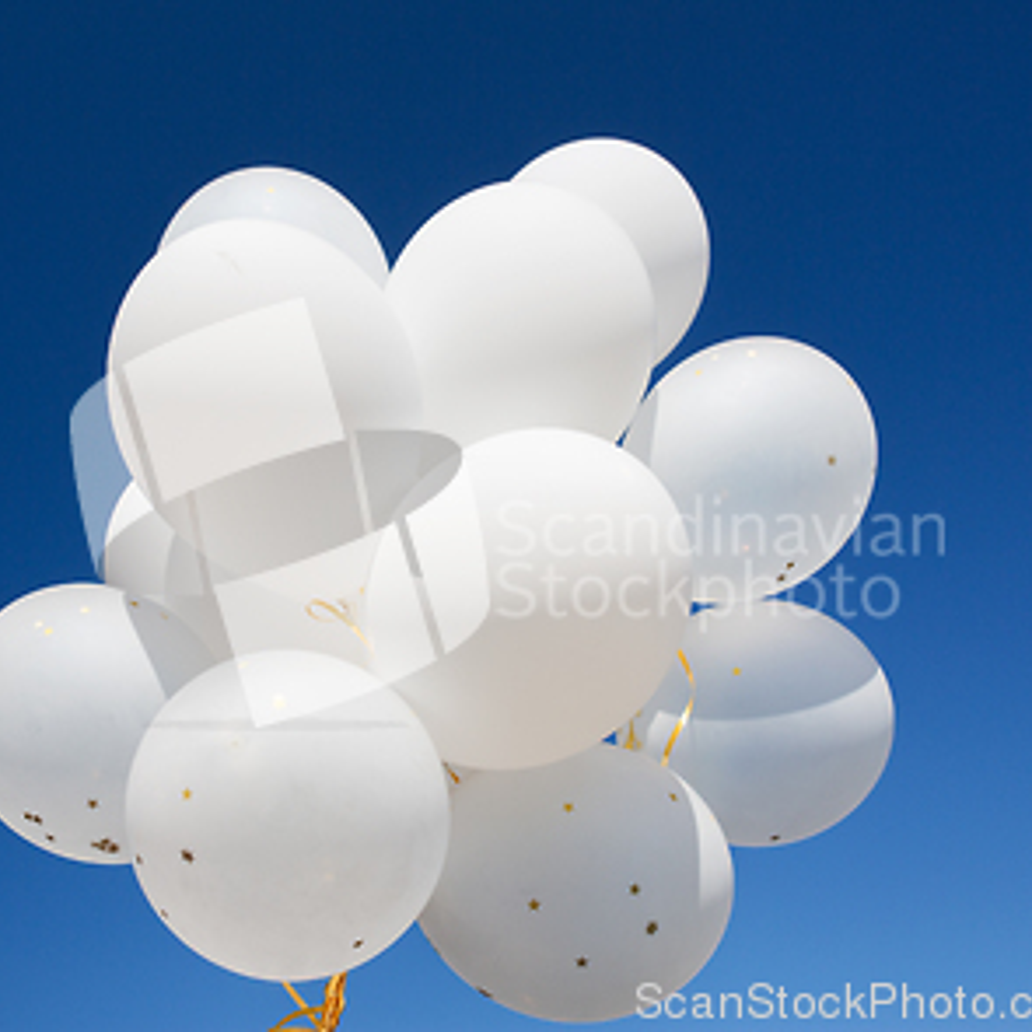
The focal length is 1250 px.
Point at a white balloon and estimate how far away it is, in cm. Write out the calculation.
Position in the image: (260, 393)
Endpoints: (232, 222), (285, 564)
Size in pixels = sqrt((285 - 232)**2 + (564 - 222)**2) = 346 px
Actual size ~ 29.0 cm
Depth = focal length * actual size / size in pixels = 1250 * 29.0 / 346 = 104.8 cm
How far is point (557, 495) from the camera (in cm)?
101.4
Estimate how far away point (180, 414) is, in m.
1.03
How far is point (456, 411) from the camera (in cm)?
117.7
